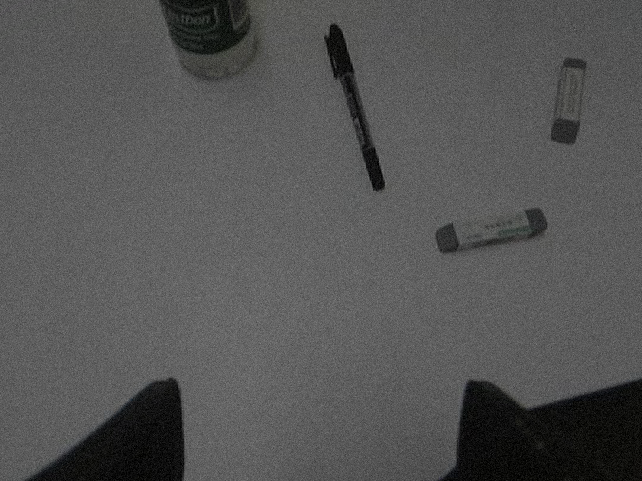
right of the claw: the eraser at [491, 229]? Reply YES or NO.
YES
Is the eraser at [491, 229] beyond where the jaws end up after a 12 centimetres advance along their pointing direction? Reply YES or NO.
YES
